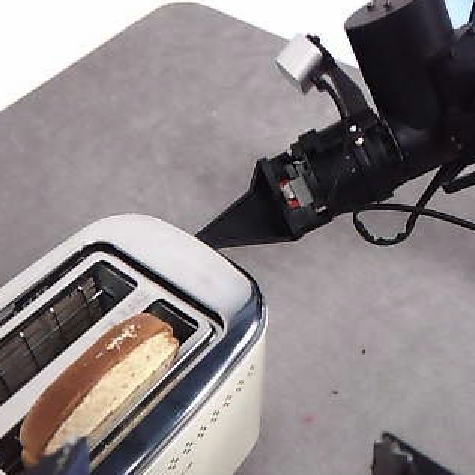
So how long's the bread at x=98, y=387 (inches)? A rough figure will do. Return JSON. -> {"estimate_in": 4}
What depth does the camera see the bread at x=98, y=387 at (inches)? A rough figure will do. Return JSON. -> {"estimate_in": 14}
